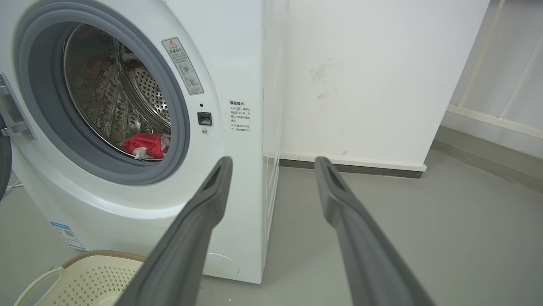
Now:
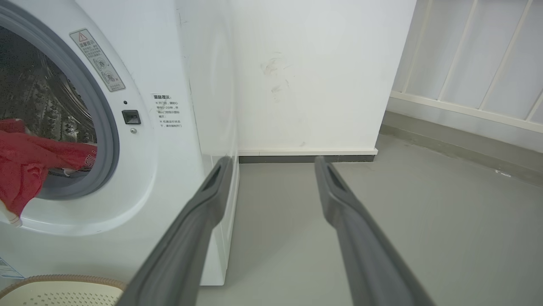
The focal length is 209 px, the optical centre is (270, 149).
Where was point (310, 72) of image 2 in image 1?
[361, 81]
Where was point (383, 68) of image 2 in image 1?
[442, 80]
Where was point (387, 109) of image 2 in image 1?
[442, 124]
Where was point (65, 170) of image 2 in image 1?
[137, 158]
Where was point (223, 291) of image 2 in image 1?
[258, 289]
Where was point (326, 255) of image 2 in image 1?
hidden
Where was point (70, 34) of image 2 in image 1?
[162, 41]
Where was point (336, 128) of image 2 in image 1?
[382, 139]
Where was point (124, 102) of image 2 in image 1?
[201, 104]
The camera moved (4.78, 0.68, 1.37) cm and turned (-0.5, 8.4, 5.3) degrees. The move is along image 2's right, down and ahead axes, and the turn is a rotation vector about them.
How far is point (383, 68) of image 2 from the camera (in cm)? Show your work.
Same point in image 1: (442, 80)
Lens distortion: small
Corrected for the turn = (442, 80) rotated by (0.5, -8.4, -5.3) degrees = (390, 72)
Shift in x = 390 - 383 = 7 px, too small to triangulate
Estimated depth ≈ 86.5 cm
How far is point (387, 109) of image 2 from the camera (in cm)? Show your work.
Same point in image 1: (442, 124)
Lens distortion: small
Corrected for the turn = (442, 124) rotated by (0.5, -8.4, -5.3) degrees = (393, 112)
Shift in x = 393 - 387 = 6 px, too small to triangulate
Estimated depth ≈ 154.3 cm
